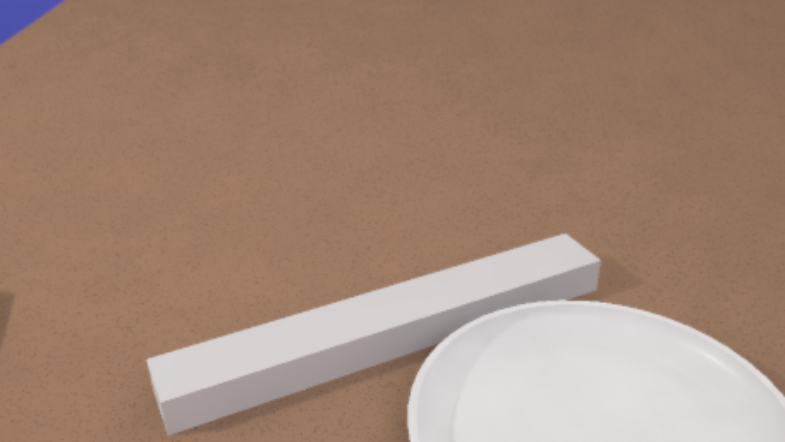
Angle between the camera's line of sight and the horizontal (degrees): 31°
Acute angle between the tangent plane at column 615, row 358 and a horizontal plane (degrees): 0°
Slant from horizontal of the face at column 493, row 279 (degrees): 0°
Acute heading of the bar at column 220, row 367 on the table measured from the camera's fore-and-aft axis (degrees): 64°
